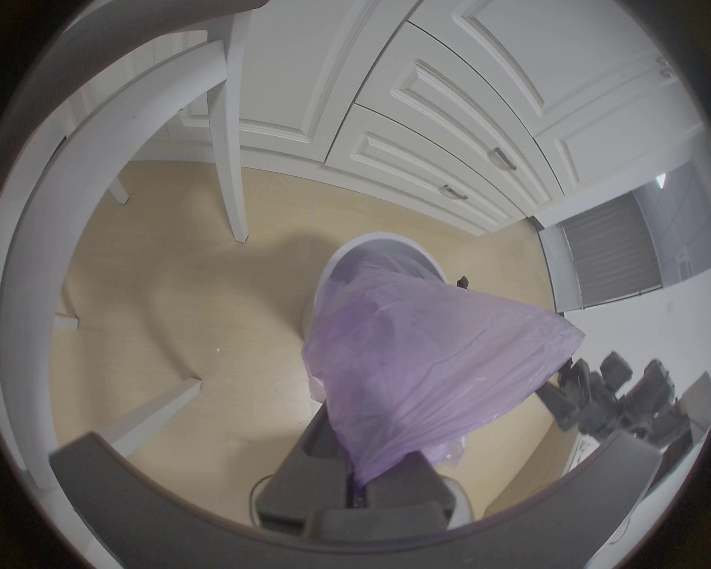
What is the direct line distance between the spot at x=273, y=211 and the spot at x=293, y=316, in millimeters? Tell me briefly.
The Euclidean distance from the spot at x=273, y=211 to the spot at x=293, y=316 measures 267 millimeters.
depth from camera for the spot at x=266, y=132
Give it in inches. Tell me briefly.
Measured from the camera, the spot at x=266, y=132 is 13.0 inches away.
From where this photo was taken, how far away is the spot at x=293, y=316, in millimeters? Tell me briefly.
The distance from the camera to the spot at x=293, y=316 is 413 millimeters.
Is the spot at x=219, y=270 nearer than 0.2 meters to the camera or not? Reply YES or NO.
NO.
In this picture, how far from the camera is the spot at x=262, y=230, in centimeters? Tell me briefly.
The distance from the camera to the spot at x=262, y=230 is 42.5 centimeters.
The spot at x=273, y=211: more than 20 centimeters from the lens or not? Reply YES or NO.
YES.
